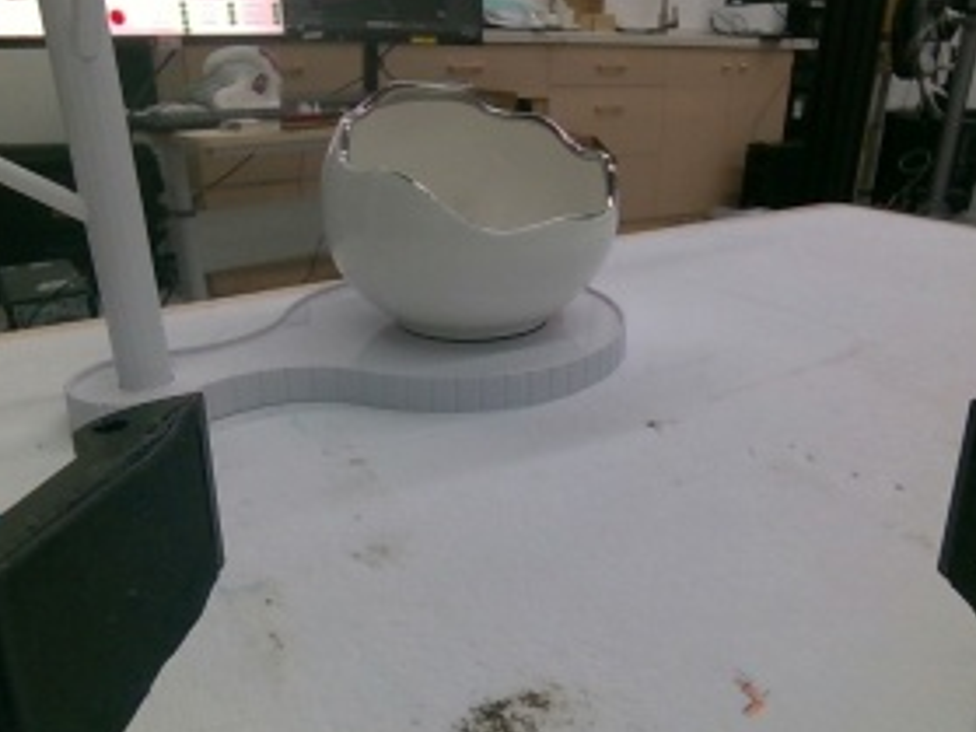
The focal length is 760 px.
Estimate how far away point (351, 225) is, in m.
0.317
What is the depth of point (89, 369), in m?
0.309
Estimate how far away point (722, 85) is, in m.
3.064
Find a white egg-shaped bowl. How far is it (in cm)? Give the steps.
Position in the image: (484, 253)
Edge pixels: (325, 168), (598, 267)
Apparent size = √((598 - 325)² + (267 - 168)²) = 290 px
Physical size ≈ 12.5 cm
Depth = focal length × physical size / apparent size = 760 × 12.5 / 290 = 32.8 cm
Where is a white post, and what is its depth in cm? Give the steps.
Position in the image: (99, 152)
Edge pixels: (78, 180), (133, 169)
Apparent size = √((133 - 78)² + (180 - 169)²) = 56 px
Physical size ≈ 1.9 cm
Depth = focal length × physical size / apparent size = 760 × 1.9 / 56 = 25.8 cm
